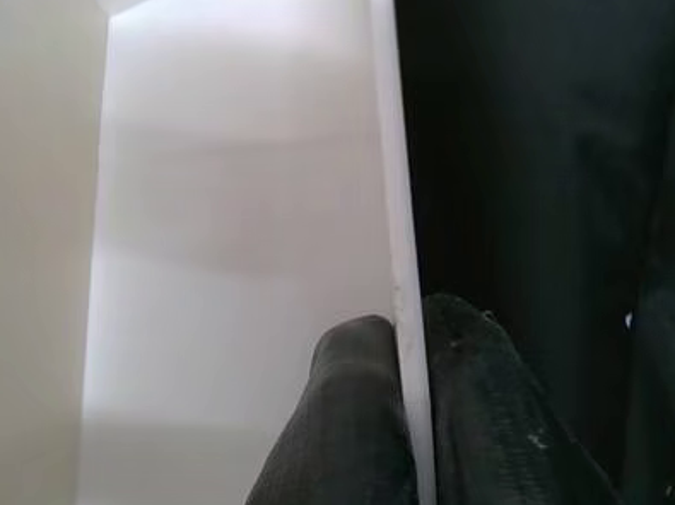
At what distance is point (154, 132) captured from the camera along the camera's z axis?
0.184 m

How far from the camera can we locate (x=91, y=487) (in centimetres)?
14.7

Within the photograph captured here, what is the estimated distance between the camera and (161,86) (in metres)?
0.186

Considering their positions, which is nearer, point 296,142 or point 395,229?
point 395,229

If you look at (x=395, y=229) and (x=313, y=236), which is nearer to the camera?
(x=395, y=229)

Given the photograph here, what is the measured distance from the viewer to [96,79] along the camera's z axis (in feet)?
0.549

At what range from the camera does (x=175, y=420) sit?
0.151m

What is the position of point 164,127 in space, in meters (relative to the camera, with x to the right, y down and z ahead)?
(-0.045, -0.033, 0.184)

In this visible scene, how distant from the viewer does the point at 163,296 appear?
168mm

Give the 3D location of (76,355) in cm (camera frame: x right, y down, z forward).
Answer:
(-6.0, 2.4, 16.0)

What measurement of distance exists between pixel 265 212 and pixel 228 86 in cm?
4.0

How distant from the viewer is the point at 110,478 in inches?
5.81

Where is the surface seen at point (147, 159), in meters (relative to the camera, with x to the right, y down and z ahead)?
(-0.050, -0.024, 0.183)

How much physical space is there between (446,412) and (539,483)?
1.2cm

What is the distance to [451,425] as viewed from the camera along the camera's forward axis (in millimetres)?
68

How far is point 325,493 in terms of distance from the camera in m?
0.060

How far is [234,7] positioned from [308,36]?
27 mm

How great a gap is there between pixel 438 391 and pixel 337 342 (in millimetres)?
14

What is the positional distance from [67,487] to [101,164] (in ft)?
0.263

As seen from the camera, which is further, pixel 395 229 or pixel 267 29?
pixel 267 29
